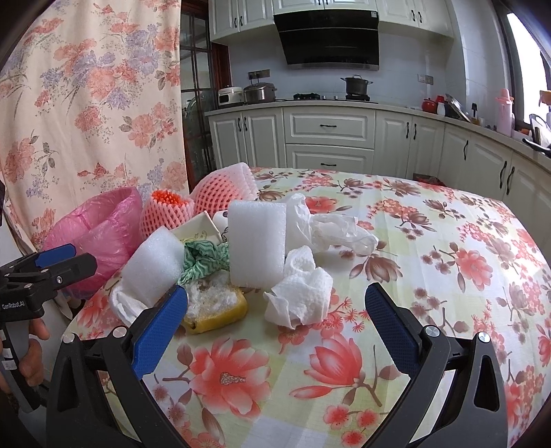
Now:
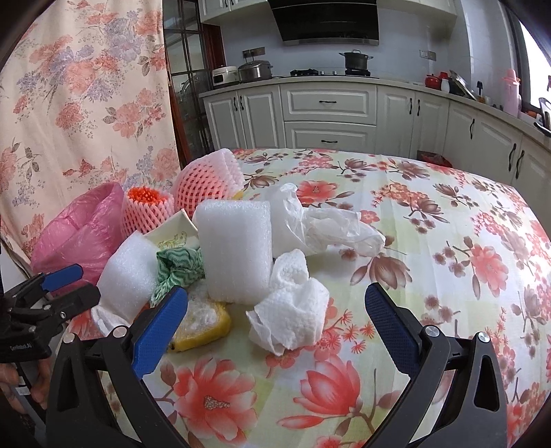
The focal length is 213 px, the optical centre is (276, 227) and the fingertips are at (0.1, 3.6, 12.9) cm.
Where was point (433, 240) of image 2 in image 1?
[421, 245]
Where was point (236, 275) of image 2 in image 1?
[257, 262]
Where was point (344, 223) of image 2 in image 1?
[344, 225]
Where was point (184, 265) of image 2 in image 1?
[209, 254]
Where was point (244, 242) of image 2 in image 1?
[265, 235]
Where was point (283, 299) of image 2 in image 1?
[296, 280]
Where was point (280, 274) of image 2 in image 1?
[292, 263]
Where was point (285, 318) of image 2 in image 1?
[299, 294]
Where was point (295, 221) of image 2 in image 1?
[304, 223]
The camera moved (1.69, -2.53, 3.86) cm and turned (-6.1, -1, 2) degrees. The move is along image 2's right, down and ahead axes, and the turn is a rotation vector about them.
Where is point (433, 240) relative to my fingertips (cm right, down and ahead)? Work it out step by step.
Same point in image 1: (421, 245)
Lens distortion: noticeable, but triangulation still works here
With the camera's turn undone = (421, 245) rotated by (6.1, 1, -2) degrees = (426, 217)
Parallax in y = 217 - 240 = -23 px
Pixels from centre = 217 - 227 = -10 px
Depth = (focal length × move down - pixels from centre × move ahead) / parallax = (213 × (-2.53) - (-10) × 3.86) / (-23) = (-538.89 - (-38.6)) / (-23) = -500.29 / (-23) = 21.8 cm
Right of the camera ≈ 20.0 cm
Down from the camera ≈ 1.6 cm
Offset = (right, down, depth) - fingertips = (20.0, 1.6, 21.8) - (0.1, 3.6, 12.9) = (19.9, -2.0, 8.9) cm
Between the fingers? no
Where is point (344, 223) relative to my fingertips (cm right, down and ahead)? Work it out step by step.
Same point in image 1: (344, 225)
Lens distortion: small
With the camera's turn undone = (344, 225) rotated by (6.1, 1, -2) degrees = (348, 200)
Parallax in y = 200 - 223 = -23 px
Pixels from centre = 200 - 227 = -27 px
Depth = (focal length × move down - pixels from centre × move ahead) / parallax = (213 × (-2.53) - (-27) × 3.86) / (-23) = (-538.89 - (-104.22)) / (-23) = -434.67 / (-23) = 18.9 cm
Right of the camera ≈ 6.2 cm
Down from the camera ≈ -0.4 cm
Offset = (right, down, depth) - fingertips = (6.2, -0.4, 18.9) - (0.1, 3.6, 12.9) = (6.1, -4.0, 6.0) cm
Between the fingers? no
